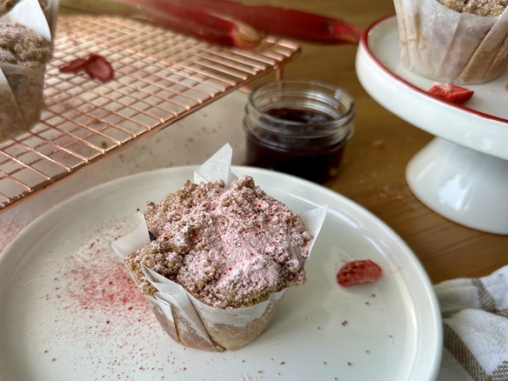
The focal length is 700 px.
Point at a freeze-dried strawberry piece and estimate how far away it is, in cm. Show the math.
Pixel: (91, 67)
Edge pixels: (58, 69), (113, 70)
Size in the image = sqrt((113 - 58)**2 + (70 - 69)**2) = 55 px
True size ~ 3.7 cm
Depth = focal length * true size / size in the image = 700 * 3.7 / 55 = 47.1 cm
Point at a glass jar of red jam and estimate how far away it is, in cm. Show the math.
Pixel: (298, 128)
Edge pixels: (243, 125), (353, 130)
Size in the image = sqrt((353 - 243)**2 + (130 - 125)**2) = 110 px
True size ~ 6.8 cm
Depth = focal length * true size / size in the image = 700 * 6.8 / 110 = 43.3 cm
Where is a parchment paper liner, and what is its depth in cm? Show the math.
Pixel: (187, 306)
Edge pixels: (203, 348), (223, 146)
Size in the image = sqrt((223 - 203)**2 + (348 - 146)**2) = 203 px
True size ~ 8.9 cm
Depth = focal length * true size / size in the image = 700 * 8.9 / 203 = 30.7 cm
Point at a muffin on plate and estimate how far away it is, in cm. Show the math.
Pixel: (218, 259)
Edge pixels: (138, 285), (321, 224)
Size in the image = sqrt((321 - 138)**2 + (285 - 224)**2) = 193 px
True size ~ 8.3 cm
Depth = focal length * true size / size in the image = 700 * 8.3 / 193 = 30.1 cm
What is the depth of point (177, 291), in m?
0.290
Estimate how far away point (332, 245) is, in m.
0.369
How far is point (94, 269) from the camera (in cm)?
35.6
